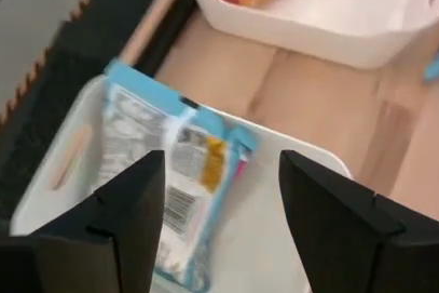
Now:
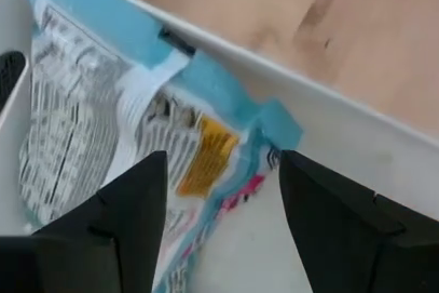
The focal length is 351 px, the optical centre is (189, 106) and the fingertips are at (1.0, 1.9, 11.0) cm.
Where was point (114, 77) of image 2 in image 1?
[158, 122]
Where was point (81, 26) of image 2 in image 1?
[139, 98]
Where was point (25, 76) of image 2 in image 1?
[92, 139]
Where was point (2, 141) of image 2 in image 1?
[75, 178]
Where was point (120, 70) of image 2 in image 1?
[161, 118]
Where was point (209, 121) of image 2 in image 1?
[210, 139]
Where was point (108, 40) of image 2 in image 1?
[154, 104]
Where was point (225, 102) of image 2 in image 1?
[217, 128]
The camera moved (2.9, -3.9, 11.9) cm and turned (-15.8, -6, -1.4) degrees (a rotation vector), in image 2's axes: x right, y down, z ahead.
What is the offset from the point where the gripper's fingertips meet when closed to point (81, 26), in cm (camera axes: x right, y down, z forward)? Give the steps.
In image 1: (139, 98)
Lens distortion: small
With the camera's turn undone = (139, 98) rotated by (15.8, 6, 1.4) degrees = (176, -2)
Shift in x = 176 - 81 = 95 px
Pixels from centre = 176 - 189 = -13 px
Depth = (focal length * move right - pixels from centre * move ahead) / shift = (351 * 2.9 - (-13) * 11.9) / 95 = (1017.9 - (-154.7)) / 95 = 1172.6 / 95 = 12.3 cm
Right of the camera = (x - centre x) * depth / focal length = (81 - 189) * 12.3 / 351 = -3.8 cm
Down from the camera = (y - centre y) * depth / focal length = (26 - 106) * 12.3 / 351 = -2.8 cm
From the fingertips = (right, down, depth) - fingertips = (-3.8, -2.8, 12.3) - (1.0, 1.9, 11.0) = (-4.8, -4.7, 1.3) cm
Between the fingers? no
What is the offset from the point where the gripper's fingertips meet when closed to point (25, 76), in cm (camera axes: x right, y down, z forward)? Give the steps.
In image 1: (92, 139)
Lens distortion: small
With the camera's turn undone = (92, 139) rotated by (15.8, 6, 1.4) degrees = (130, 40)
Shift in x = 130 - 25 = 105 px
Pixels from centre = 130 - 189 = -59 px
Depth = (focal length * move right - pixels from centre * move ahead) / shift = (351 * 2.9 - (-59) * 11.9) / 105 = (1017.9 - (-702.1)) / 105 = 1720 / 105 = 16.4 cm
Right of the camera = (x - centre x) * depth / focal length = (25 - 189) * 16.4 / 351 = -7.7 cm
Down from the camera = (y - centre y) * depth / focal length = (76 - 106) * 16.4 / 351 = -1.4 cm
From the fingertips = (right, down, depth) - fingertips = (-7.7, -1.4, 16.4) - (1.0, 1.9, 11.0) = (-8.7, -3.3, 5.4) cm
Between the fingers? no
